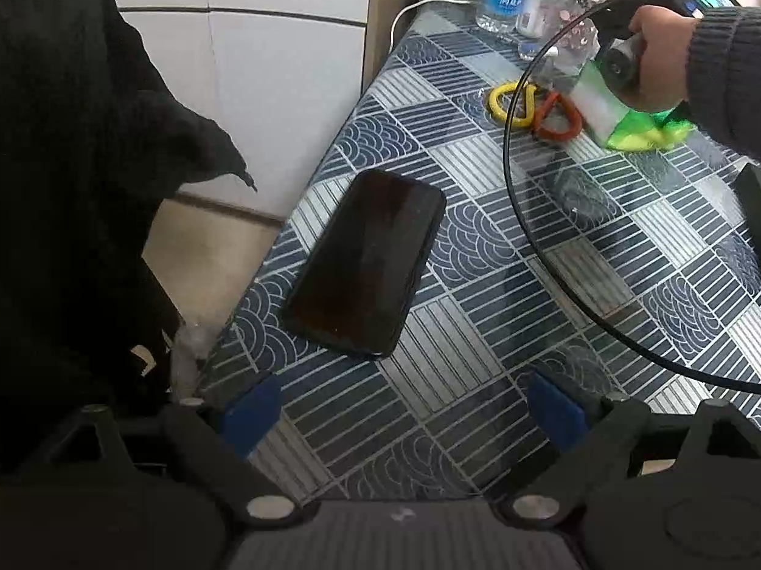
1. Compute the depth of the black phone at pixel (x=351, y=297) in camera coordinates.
30.6 centimetres
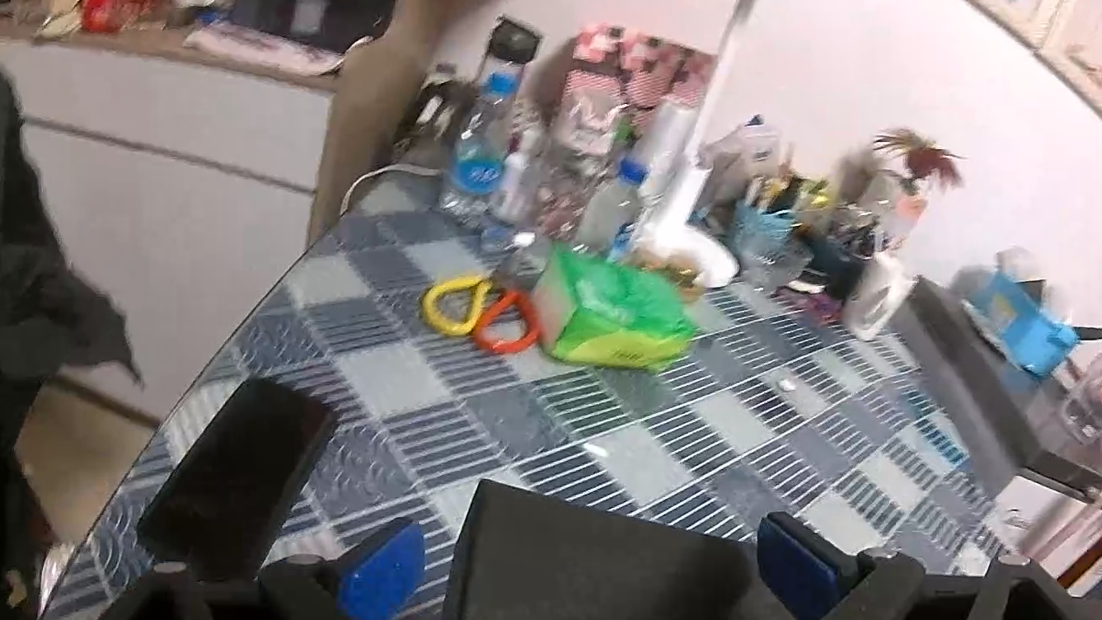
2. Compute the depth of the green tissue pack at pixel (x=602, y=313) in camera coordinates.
53.1 centimetres
